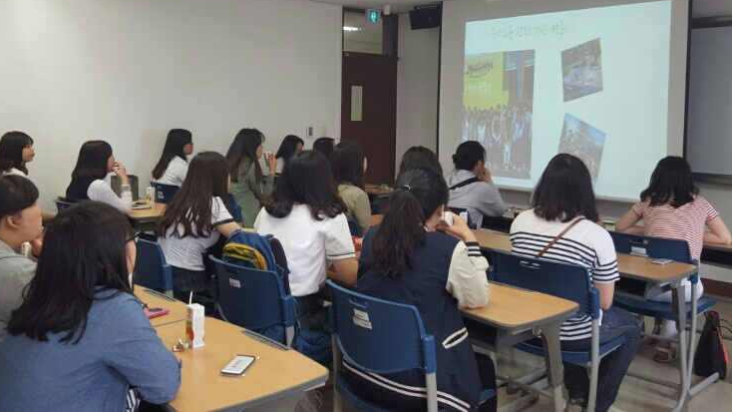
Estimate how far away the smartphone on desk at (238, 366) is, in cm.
200.6
